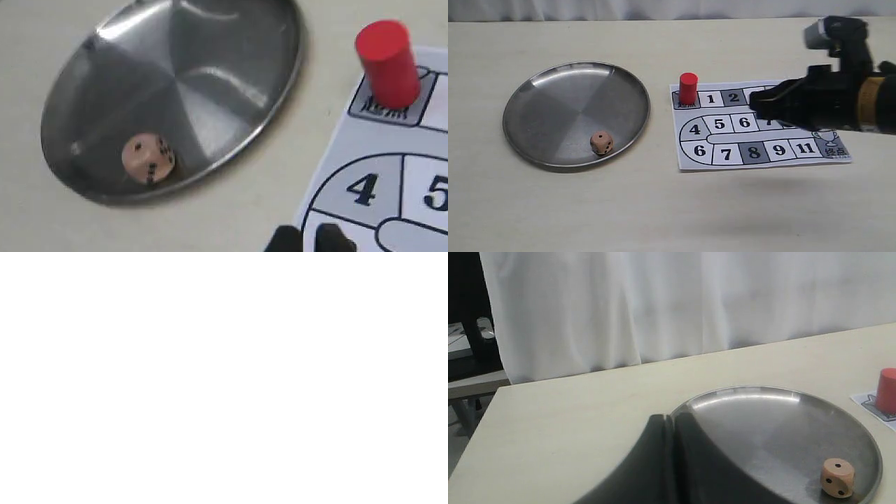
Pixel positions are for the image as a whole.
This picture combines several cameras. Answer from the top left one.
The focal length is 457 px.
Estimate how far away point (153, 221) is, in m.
0.349
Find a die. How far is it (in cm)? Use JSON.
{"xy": [149, 158], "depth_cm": 33.2}
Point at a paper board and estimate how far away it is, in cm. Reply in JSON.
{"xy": [442, 100], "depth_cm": 32.5}
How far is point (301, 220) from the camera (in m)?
0.311
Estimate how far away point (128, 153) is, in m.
0.337
